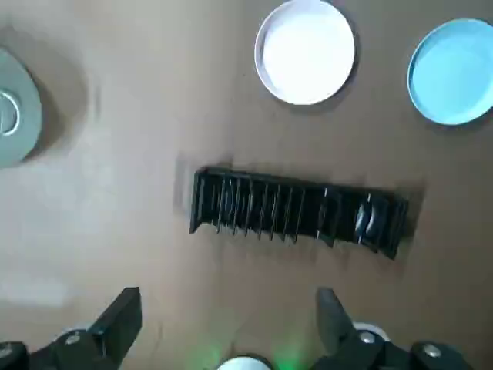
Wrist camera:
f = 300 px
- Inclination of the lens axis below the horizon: 79 deg
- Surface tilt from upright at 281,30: 88 deg
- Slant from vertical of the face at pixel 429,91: 89 deg
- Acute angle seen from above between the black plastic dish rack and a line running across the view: 7 deg
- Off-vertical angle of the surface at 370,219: 62 deg
